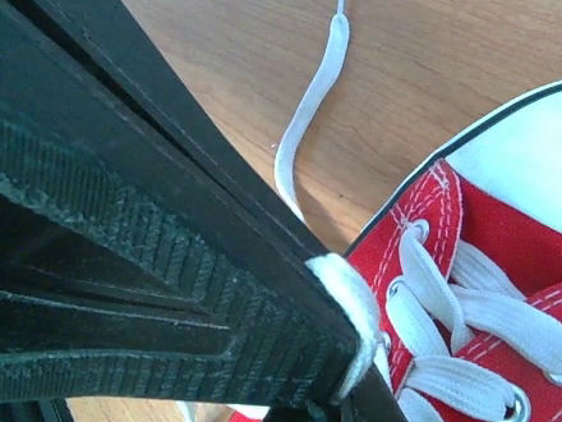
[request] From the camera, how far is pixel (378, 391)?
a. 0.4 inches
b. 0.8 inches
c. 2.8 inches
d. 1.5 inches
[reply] c
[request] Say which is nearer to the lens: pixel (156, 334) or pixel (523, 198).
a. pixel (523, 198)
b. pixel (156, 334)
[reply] b
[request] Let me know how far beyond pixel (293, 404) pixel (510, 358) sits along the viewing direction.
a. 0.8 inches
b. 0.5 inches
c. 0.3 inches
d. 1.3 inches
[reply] d
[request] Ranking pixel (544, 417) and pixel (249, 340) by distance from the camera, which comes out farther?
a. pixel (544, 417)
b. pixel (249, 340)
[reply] a
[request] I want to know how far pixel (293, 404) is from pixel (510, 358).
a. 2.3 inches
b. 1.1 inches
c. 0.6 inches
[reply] a
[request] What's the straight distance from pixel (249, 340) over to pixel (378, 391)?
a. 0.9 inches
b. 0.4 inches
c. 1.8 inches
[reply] a
